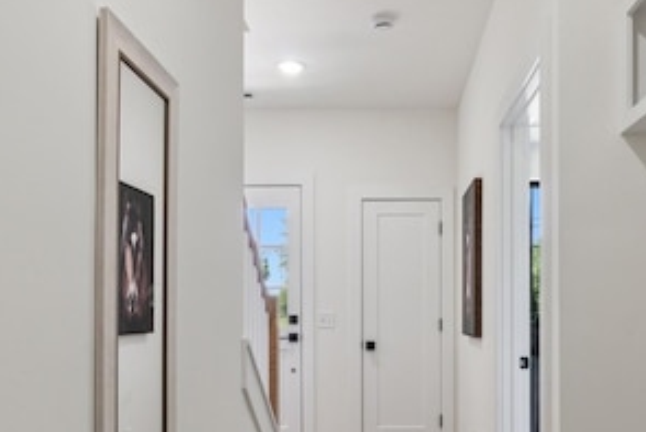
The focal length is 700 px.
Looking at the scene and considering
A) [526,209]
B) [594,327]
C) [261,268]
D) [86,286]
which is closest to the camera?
[86,286]

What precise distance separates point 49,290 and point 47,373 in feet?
0.44

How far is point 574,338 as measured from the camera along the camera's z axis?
1945mm

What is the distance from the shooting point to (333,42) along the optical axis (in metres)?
3.99

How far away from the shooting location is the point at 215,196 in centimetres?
240

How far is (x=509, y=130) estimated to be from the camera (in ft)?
10.6

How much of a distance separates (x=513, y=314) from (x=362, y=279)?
195 cm

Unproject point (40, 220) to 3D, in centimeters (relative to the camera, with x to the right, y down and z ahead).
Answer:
(-45, 1, 116)

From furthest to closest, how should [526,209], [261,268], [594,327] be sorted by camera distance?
1. [261,268]
2. [526,209]
3. [594,327]

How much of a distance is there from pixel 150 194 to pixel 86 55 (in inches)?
15.7

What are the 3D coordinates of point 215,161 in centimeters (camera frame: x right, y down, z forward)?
(-35, -17, 242)

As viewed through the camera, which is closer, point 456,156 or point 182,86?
point 182,86

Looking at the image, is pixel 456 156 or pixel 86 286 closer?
pixel 86 286

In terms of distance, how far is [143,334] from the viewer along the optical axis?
158 cm

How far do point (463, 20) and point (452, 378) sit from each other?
2429mm

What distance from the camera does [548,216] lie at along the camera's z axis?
6.85 ft

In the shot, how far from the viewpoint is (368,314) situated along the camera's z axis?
4949 mm

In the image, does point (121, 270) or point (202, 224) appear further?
point (202, 224)

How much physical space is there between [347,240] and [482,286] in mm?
1582

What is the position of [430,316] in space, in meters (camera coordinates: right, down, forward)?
(0.78, 0.73, 4.92)

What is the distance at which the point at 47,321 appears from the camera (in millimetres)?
1154

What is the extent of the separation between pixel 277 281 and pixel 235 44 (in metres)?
2.61

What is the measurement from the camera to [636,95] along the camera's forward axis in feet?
6.45
